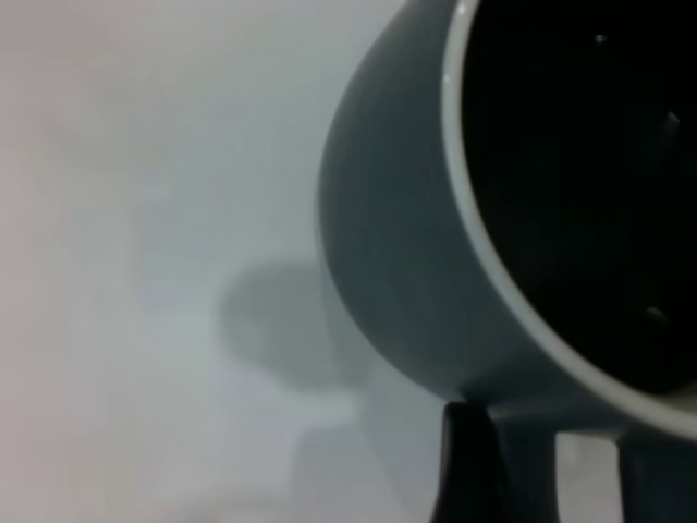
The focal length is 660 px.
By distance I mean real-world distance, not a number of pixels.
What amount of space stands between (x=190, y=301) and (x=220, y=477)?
0.147 ft

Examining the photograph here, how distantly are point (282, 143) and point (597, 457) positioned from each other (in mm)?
122

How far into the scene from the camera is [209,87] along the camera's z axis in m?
0.168

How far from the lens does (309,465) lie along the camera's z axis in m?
0.171

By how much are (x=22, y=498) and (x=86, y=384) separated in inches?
1.18

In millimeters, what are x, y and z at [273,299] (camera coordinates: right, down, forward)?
(-18, 8, 170)

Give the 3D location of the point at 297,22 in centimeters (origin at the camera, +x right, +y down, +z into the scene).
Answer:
(-1.2, -6.3, 17.2)

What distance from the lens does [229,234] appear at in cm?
16.8

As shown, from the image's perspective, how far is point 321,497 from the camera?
0.562 ft

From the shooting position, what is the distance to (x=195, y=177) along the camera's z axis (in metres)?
0.167

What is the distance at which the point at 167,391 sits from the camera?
0.539ft

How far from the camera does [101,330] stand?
16.2 centimetres

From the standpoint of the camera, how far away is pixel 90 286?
16.1 centimetres

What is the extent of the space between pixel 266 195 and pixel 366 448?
0.071m

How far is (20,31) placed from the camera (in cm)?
15.9

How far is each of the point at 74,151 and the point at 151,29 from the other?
0.117 ft

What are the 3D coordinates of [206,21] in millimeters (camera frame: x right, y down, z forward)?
(-34, -62, 168)

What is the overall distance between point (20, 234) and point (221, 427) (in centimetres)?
6.7
